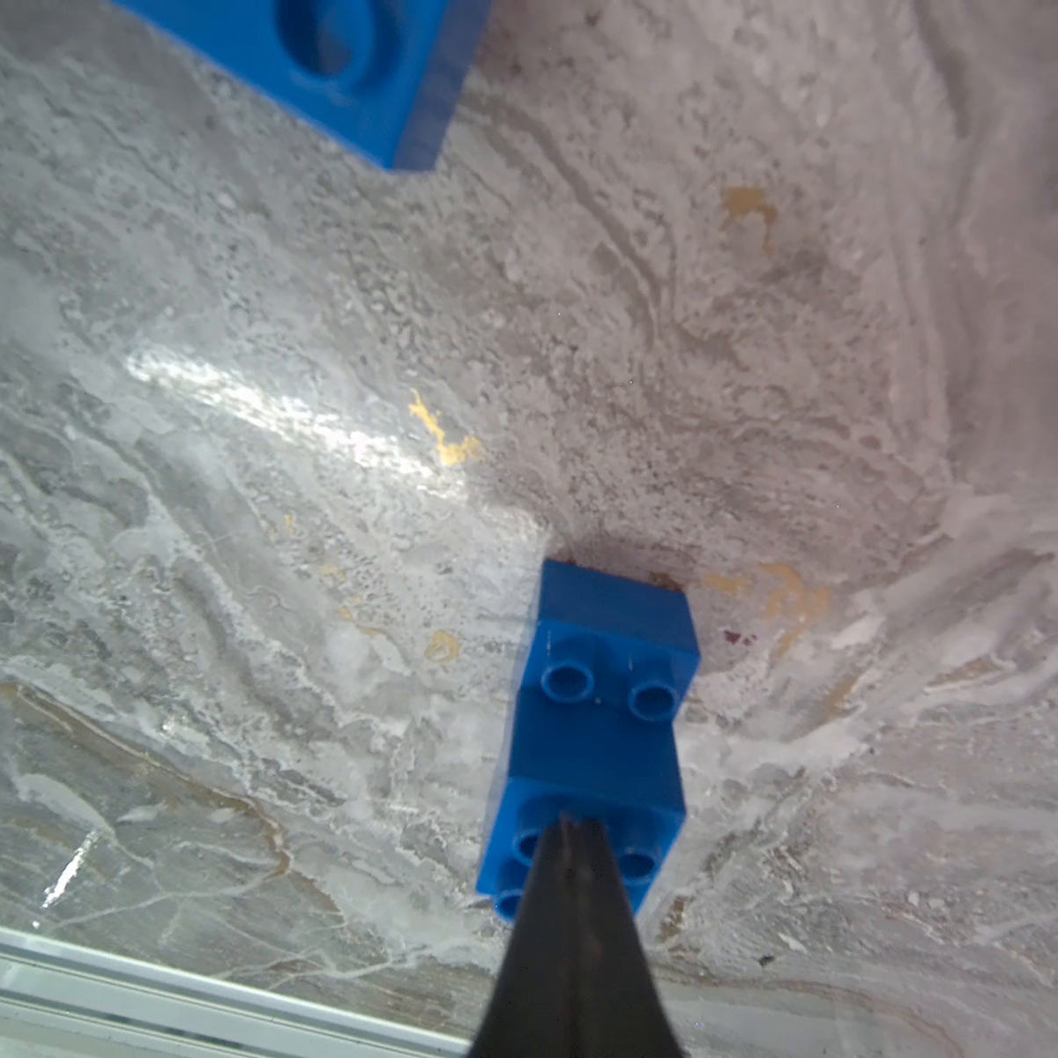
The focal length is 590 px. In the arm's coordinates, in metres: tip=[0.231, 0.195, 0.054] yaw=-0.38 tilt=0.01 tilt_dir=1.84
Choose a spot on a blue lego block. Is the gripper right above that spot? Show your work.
Blue lego block: at (590, 762)
Going straight down, the gripper lands at: (568, 822)
Gap right in the image ≈ 0.004 m
Gap up in the image ≈ 0.007 m
Image right, in the arm's axes = (cos(yaw), sin(yaw)) = (cos(-0.38), sin(-0.38)) = (0.929, -0.371)
Image up, in the arm's axes = (-sin(yaw), cos(yaw)) = (0.371, 0.929)
Move = gap right × image right + gap up × image up = 0.004 × (0.929, -0.371) + 0.007 × (0.371, 0.929) = (0.006, 0.005) m
New position = tip + move = (0.231, 0.195) + (0.006, 0.005) = (0.237, 0.200) m
Distance to move = √(0.006² + 0.005²) = 0.008 m
Lined up (within 0.02 m)? 0.008 < 0.02, so yes
